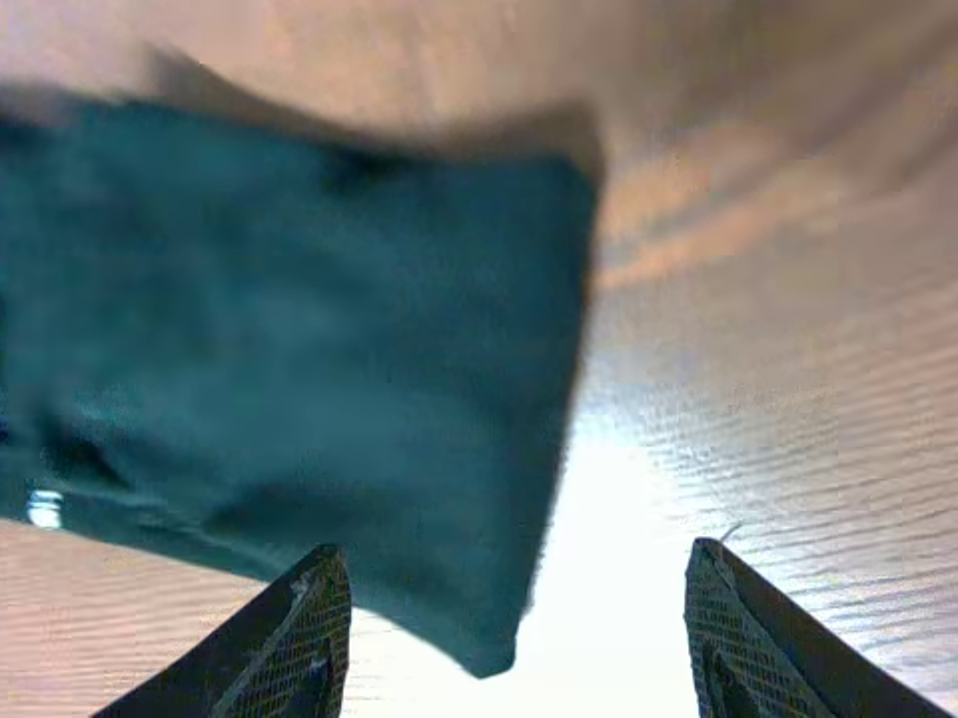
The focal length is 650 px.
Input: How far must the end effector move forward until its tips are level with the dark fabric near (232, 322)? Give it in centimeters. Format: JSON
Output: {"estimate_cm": 13.4}
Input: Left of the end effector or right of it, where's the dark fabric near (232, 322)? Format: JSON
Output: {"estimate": "left"}
